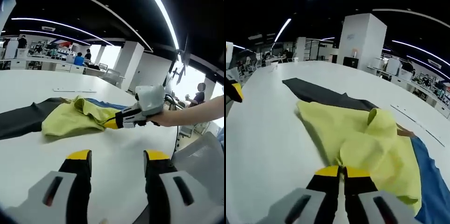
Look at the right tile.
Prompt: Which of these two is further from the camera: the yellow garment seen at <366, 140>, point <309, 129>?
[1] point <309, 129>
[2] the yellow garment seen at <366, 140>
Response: 1

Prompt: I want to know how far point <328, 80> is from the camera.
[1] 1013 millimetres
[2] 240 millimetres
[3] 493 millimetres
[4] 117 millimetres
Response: 3

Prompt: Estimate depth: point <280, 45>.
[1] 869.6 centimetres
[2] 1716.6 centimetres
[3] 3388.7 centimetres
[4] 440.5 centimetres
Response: 4

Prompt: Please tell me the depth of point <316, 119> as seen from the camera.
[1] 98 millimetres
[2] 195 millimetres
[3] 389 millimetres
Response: 2

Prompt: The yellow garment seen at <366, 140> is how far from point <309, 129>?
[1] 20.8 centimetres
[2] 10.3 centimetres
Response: 2

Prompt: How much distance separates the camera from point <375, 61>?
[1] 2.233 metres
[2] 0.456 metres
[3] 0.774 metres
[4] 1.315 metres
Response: 1

